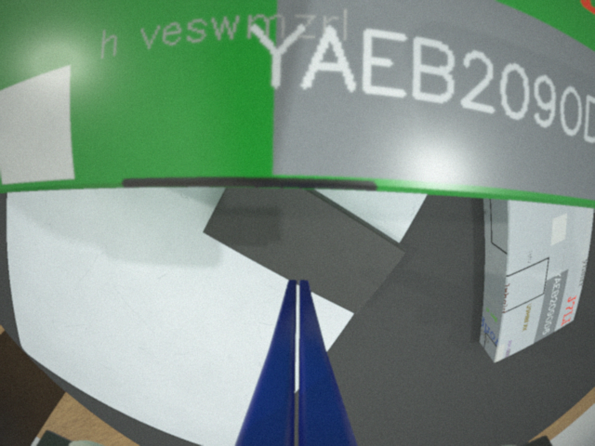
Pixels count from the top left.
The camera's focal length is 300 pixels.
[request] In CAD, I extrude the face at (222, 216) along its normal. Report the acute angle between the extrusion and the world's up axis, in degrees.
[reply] 0 deg.
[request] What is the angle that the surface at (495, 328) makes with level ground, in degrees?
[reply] 88 deg.
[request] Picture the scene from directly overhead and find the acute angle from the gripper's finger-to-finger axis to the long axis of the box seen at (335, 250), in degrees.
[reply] 31 deg.
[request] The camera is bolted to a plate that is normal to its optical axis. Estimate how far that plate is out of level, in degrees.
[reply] 19 deg.
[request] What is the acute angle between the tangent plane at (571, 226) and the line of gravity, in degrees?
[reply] 90 deg.
